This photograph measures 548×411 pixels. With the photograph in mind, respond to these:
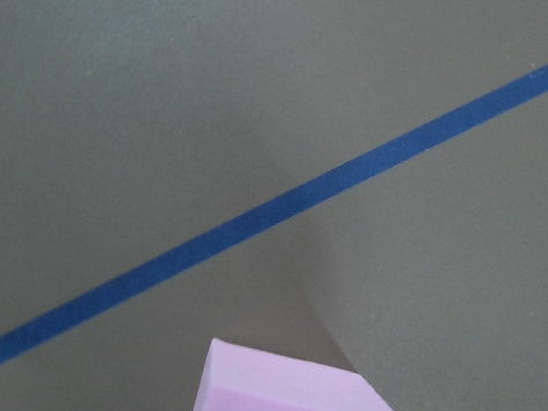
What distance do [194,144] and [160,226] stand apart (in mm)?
36

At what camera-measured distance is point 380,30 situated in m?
0.23

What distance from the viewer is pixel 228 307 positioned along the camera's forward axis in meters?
0.22

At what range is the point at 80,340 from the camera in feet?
0.69

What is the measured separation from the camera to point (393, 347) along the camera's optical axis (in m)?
0.23

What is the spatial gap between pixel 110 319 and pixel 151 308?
0.02m

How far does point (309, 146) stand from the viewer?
22.3cm

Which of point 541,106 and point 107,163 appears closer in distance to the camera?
point 107,163

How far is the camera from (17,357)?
20.8 centimetres

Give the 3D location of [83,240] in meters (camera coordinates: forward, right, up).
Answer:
(0.212, -0.077, -0.014)

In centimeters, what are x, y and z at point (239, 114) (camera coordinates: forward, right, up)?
(22.0, -1.4, 3.7)

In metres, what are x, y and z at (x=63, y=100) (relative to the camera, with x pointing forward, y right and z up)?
(0.212, -0.085, 0.042)

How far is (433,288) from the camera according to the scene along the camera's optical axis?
0.23 m

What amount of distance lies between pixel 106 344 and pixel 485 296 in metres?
0.16

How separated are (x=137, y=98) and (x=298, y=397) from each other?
0.13 meters

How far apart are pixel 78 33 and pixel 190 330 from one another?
129 mm

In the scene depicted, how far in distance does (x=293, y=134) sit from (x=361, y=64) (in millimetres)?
41

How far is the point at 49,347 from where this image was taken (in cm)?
21.0

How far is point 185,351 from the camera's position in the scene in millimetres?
216
